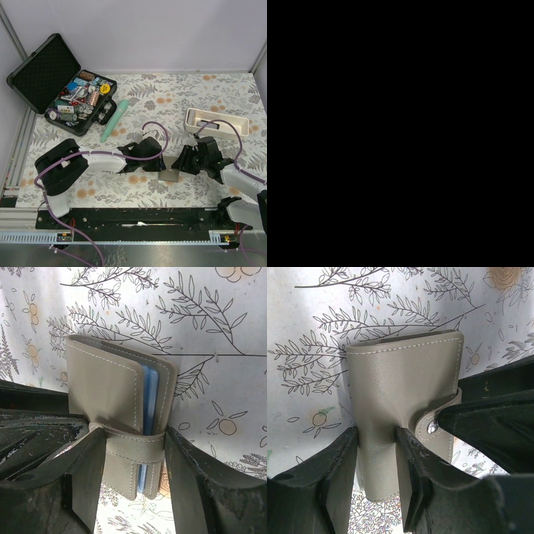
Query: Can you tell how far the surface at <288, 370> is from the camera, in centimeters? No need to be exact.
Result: 12
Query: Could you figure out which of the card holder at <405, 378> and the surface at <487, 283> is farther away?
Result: surface at <487, 283>
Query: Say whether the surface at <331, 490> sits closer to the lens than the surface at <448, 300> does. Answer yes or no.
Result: Yes.
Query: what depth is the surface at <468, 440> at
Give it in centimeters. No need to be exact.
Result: 15
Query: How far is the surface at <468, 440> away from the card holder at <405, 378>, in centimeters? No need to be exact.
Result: 5
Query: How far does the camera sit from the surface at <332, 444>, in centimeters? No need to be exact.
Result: 11
